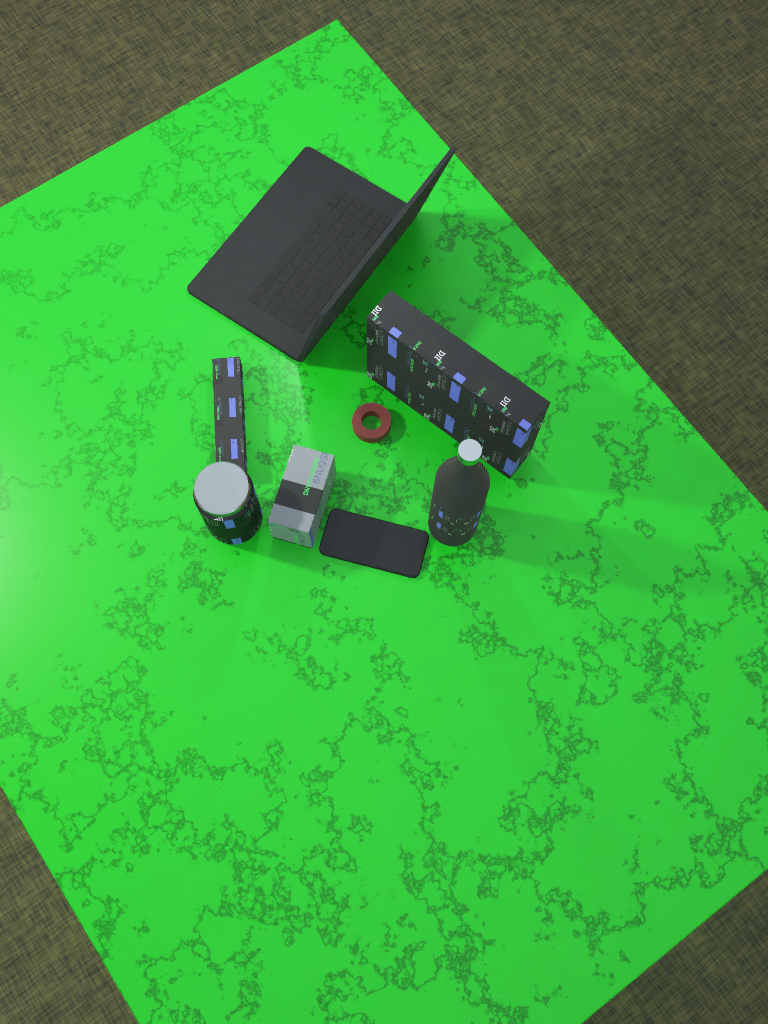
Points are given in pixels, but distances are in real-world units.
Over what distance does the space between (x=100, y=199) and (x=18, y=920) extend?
1466mm

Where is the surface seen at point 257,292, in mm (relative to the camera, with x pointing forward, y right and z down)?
(1692, -208, -361)

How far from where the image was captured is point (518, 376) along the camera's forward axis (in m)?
1.662

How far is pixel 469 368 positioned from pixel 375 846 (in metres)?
0.682

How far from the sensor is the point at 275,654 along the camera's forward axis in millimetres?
1516

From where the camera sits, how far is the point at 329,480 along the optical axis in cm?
154.7

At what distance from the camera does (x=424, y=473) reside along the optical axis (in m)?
1.608

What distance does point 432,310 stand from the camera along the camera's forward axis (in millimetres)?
1699

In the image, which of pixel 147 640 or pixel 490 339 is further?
pixel 490 339

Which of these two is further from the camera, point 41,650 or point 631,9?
point 631,9

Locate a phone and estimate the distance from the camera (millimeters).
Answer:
(374, 543), 1563 millimeters

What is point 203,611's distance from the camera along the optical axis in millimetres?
1536

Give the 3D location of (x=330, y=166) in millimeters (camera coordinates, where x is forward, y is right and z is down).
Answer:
(1771, -92, -595)

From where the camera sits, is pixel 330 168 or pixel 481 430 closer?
pixel 481 430

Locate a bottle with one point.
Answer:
(459,495)

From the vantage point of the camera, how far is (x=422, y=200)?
64.33 inches

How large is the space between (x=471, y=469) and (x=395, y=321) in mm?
282

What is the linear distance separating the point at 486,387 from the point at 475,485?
0.523ft

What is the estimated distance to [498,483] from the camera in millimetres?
1604
